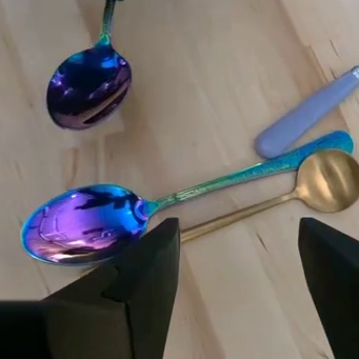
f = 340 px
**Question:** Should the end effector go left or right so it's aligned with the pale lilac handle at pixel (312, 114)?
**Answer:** Right.

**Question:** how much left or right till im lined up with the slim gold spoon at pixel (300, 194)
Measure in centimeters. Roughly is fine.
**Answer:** 4 centimeters to the right.

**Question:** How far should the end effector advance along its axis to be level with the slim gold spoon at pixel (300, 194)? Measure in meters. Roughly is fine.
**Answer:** 0.10 meters.

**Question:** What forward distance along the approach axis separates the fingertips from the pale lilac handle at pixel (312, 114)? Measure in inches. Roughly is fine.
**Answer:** 5 inches.

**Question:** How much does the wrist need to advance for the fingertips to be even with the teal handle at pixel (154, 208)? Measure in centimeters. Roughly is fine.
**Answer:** 9 centimeters.

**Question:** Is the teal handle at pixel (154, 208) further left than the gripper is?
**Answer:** Yes.

